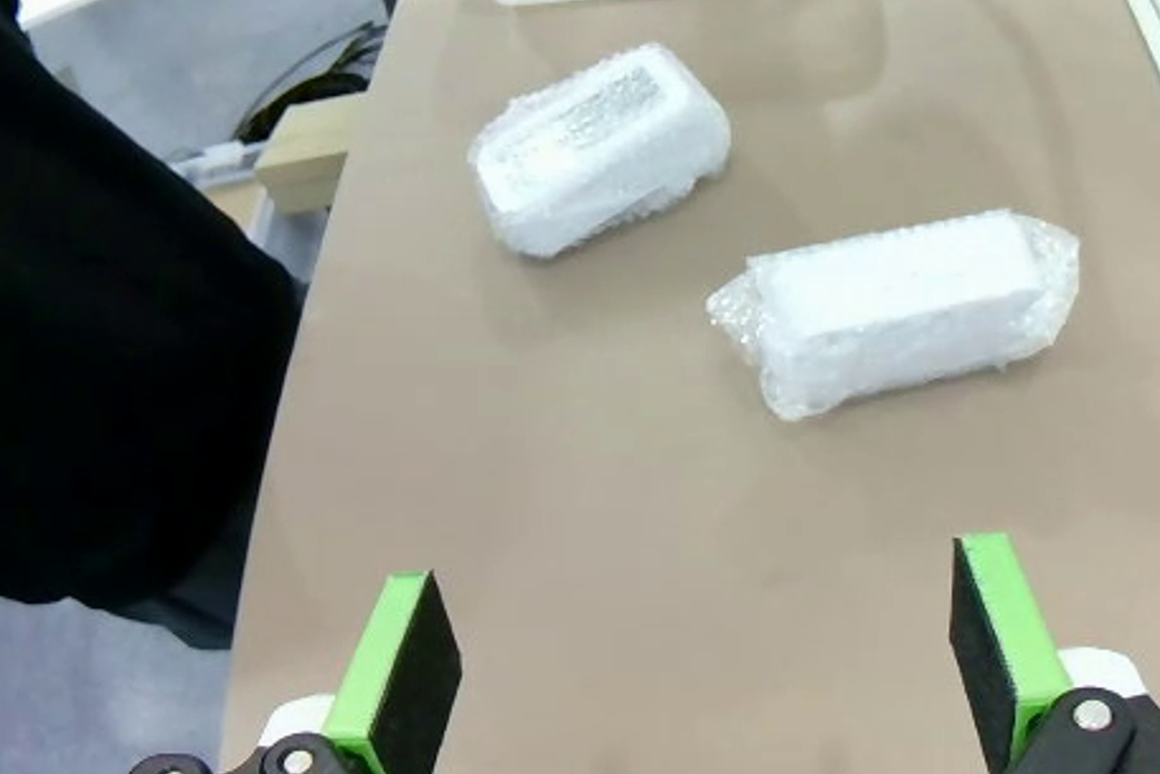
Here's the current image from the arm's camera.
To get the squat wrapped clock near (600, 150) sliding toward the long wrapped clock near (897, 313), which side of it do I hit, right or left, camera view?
left
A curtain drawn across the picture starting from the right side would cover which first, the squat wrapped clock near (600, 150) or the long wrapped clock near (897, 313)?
the long wrapped clock
